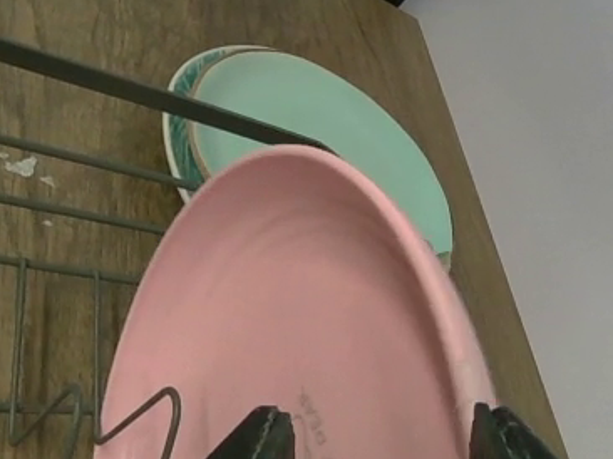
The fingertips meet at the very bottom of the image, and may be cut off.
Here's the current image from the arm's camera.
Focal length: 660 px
Prompt: In gripper-forward terms, how far away is the pink plate @ (292, 312) from the tips? I need it in inches.
Response: 3.5

Prompt: In this wrist-cam shot, is the pink plate @ (292, 312) right of the fingers? Reply YES or NO.
Response: NO

